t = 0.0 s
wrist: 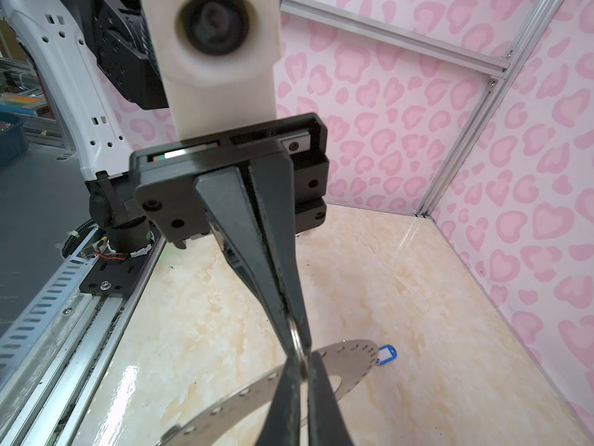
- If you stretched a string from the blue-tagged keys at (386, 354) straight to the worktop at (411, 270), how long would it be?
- 22.9 centimetres
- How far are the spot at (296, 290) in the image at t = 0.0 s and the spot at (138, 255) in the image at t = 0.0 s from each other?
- 43.9 centimetres
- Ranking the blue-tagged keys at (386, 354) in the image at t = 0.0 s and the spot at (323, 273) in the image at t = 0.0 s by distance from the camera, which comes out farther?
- the spot at (323, 273) in the image at t = 0.0 s
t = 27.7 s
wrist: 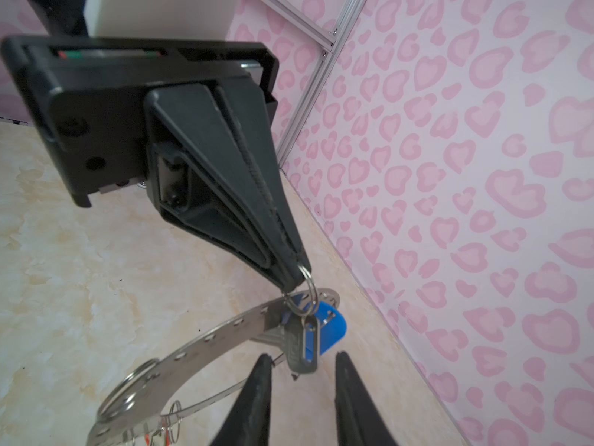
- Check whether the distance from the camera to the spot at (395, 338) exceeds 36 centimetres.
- yes
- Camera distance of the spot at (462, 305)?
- 51.2 centimetres
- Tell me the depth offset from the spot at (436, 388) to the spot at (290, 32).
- 14.2 centimetres
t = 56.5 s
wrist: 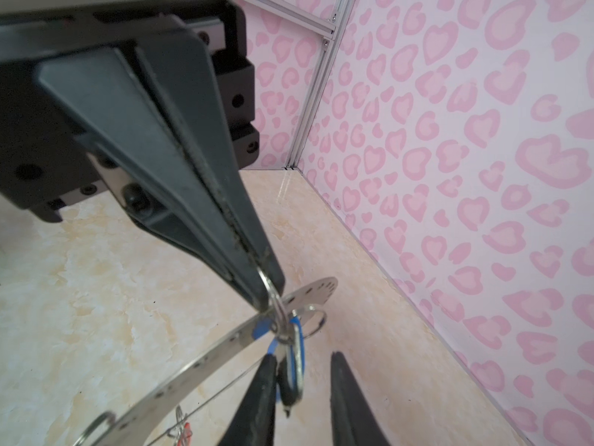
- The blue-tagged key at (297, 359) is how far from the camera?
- 8.2 centimetres
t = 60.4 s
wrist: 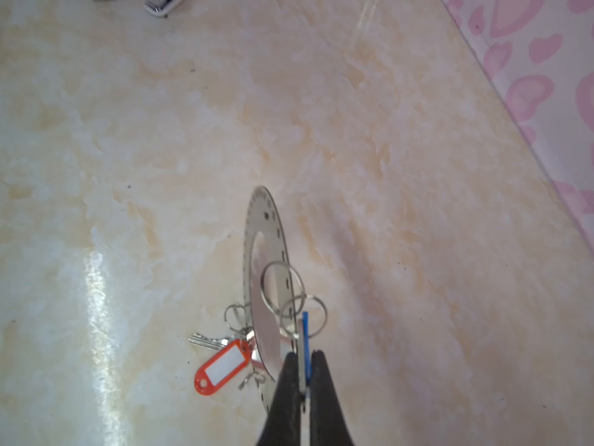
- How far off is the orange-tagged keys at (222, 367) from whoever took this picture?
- 20.9 centimetres
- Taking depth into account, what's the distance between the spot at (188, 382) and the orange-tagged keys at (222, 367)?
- 2.7 centimetres
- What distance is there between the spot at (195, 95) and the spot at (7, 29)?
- 20.1 centimetres
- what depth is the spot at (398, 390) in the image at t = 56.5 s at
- 42.8 centimetres
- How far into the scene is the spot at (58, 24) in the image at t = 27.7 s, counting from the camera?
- 11.4 centimetres
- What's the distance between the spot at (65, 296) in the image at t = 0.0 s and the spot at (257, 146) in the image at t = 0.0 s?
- 43.0 centimetres
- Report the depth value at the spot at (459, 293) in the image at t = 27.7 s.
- 51.6 centimetres
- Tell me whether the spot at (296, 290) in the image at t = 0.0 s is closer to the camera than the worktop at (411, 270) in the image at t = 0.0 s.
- yes
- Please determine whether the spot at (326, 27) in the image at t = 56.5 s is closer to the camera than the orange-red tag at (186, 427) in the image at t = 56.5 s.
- no
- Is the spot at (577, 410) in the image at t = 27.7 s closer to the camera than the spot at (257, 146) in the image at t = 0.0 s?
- no
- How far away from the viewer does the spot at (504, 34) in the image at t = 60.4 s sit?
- 37.4 centimetres
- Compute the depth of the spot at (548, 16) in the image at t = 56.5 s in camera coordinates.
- 39.2 centimetres
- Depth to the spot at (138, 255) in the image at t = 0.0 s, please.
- 44.1 centimetres
